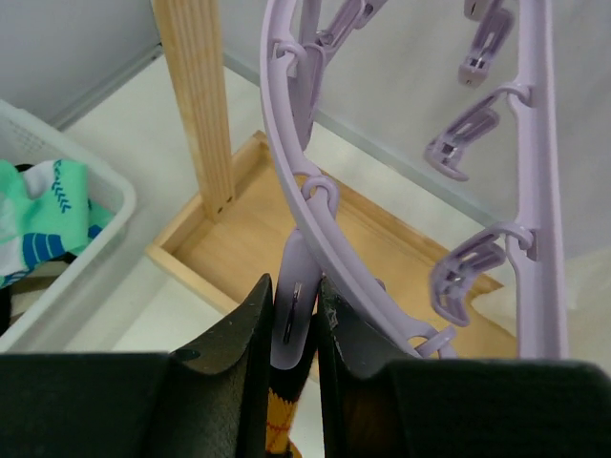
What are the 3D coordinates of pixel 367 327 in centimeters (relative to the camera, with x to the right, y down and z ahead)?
(1.6, 2.4, 9.5)

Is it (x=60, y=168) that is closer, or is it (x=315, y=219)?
(x=315, y=219)

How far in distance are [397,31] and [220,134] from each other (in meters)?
0.262

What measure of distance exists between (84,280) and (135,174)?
0.172 metres

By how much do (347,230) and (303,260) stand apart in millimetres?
423

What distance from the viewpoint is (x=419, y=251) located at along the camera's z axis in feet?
1.719

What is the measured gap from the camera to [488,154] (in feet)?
1.707

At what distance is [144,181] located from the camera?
548 mm

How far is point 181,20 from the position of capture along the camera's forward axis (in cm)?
24.6

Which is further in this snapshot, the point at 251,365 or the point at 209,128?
the point at 209,128

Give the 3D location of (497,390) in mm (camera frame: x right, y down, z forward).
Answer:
(17, 14, 33)

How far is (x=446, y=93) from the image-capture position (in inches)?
19.19

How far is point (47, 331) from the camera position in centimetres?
45.0

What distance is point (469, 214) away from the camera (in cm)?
60.4

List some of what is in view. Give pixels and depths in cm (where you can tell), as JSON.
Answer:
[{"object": "basket", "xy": [95, 186], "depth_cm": 44.8}, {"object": "round lavender hanger", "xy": [286, 142]}, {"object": "lavender clip", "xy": [294, 305], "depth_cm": 13.3}]

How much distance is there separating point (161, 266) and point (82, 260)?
93 millimetres

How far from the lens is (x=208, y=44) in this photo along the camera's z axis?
28.4 centimetres
